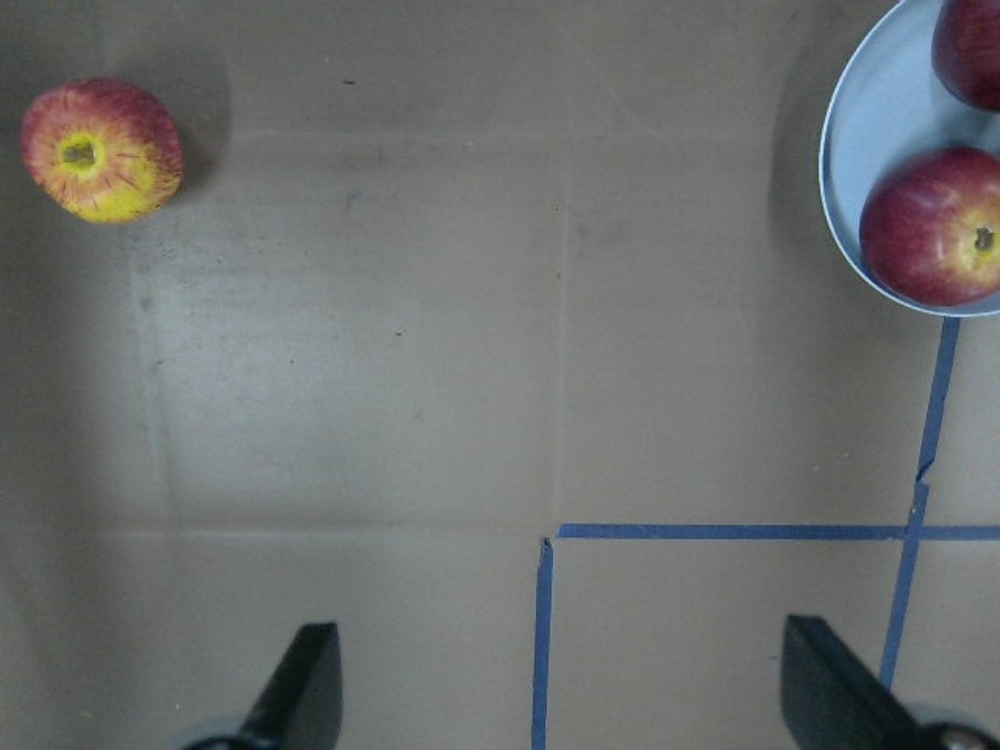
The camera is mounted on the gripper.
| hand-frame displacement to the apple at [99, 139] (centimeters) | 20.4 left, 15.2 up, 19.6 forward |
